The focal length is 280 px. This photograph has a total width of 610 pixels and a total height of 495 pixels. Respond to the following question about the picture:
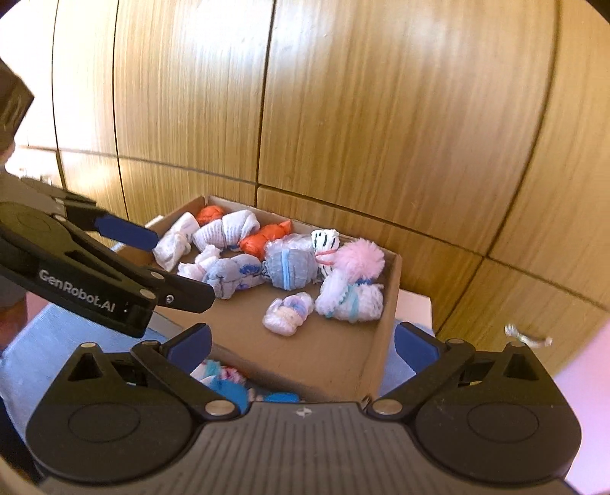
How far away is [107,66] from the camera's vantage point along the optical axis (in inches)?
13.07

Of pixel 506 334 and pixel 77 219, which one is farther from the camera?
pixel 506 334

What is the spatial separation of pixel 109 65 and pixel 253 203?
0.389 m

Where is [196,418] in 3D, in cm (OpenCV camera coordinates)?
(-2.4, 3.7, 5.2)

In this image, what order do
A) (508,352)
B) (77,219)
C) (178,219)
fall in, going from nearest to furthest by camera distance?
1. (508,352)
2. (77,219)
3. (178,219)

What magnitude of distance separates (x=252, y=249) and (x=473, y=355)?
0.291 metres

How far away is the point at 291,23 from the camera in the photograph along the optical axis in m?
0.239

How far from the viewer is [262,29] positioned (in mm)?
251

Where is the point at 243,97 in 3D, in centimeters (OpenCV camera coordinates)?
(-7.7, -19.1, 30.8)

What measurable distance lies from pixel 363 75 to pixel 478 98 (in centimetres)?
12.5

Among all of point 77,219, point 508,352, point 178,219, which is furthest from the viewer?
point 178,219

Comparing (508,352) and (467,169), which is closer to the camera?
(508,352)

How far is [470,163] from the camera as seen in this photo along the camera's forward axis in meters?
0.260

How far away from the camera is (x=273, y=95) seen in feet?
0.972

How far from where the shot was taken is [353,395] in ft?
0.714

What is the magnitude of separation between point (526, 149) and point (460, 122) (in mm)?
84

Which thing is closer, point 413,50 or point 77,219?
point 77,219

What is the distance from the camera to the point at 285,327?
26.0cm

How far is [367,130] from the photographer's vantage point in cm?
28.4

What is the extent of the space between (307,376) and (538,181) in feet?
1.060

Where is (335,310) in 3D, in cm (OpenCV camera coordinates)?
(3.0, 5.9, 28.0)

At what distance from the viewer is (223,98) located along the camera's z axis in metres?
0.316

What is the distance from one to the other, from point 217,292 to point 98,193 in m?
0.483
